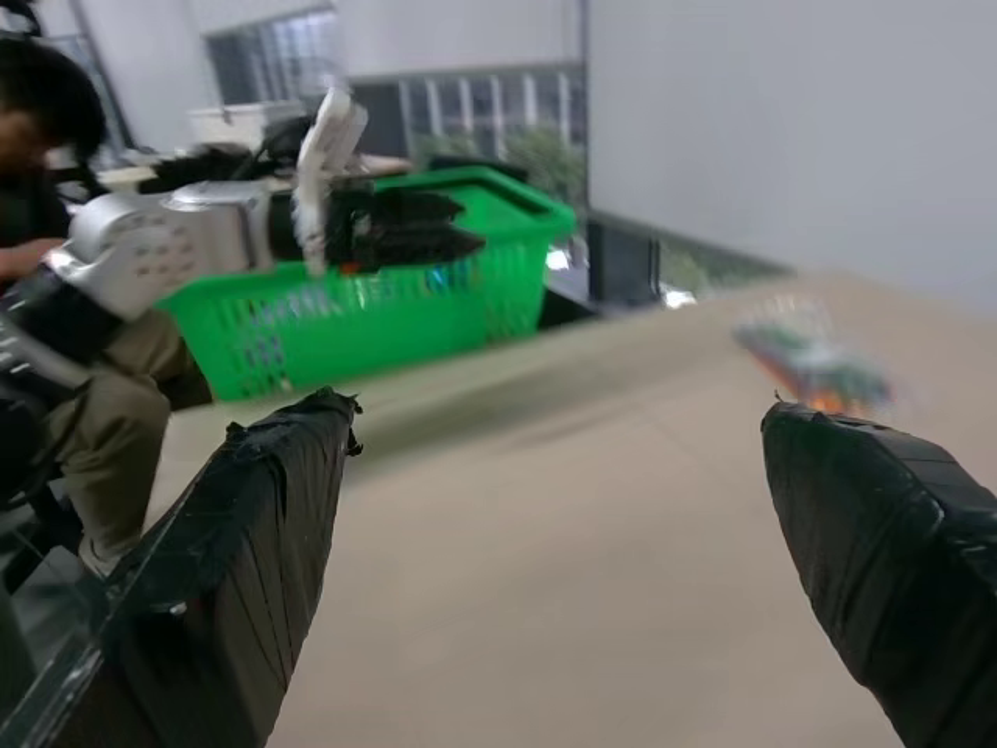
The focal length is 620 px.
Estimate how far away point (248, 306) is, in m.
0.50
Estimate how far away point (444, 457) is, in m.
0.44
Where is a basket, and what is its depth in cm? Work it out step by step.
Pixel: (282, 331)
Opposite edges: (179, 324), (572, 230)
Size in pixels = sqrt((572 - 179)**2 + (324 - 230)**2) = 404 px
Real size ~ 33.9 cm
Distance = focal length * real size / size in pixels = 620 * 33.9 / 404 = 52.0 cm
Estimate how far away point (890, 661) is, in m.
0.07
